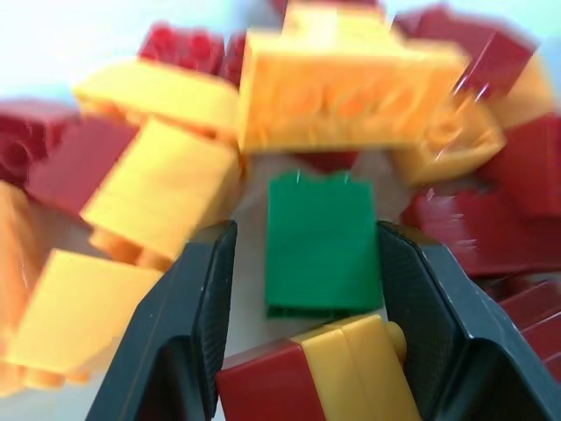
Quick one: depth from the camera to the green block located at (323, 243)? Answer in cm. Estimated at 9.9 centimetres.
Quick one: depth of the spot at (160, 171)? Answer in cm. Looks like 9.9 centimetres.
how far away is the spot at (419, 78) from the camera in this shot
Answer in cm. Roughly 9.5 centimetres from the viewpoint.
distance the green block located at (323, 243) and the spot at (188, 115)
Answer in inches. 2.3 inches or so.
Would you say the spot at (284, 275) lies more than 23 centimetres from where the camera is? nope
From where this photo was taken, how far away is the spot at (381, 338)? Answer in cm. It's 7.6 centimetres away.
